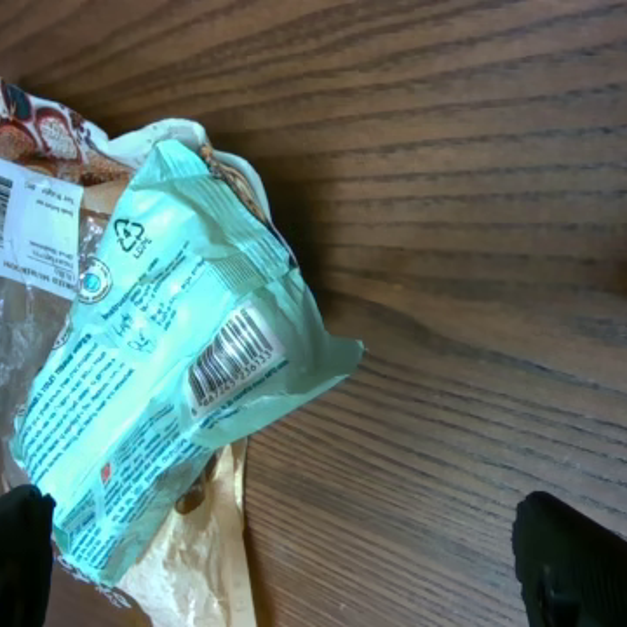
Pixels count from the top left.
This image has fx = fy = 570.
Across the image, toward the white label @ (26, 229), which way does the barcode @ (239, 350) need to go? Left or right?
Left

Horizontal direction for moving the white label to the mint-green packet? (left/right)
Right

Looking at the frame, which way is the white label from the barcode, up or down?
Up

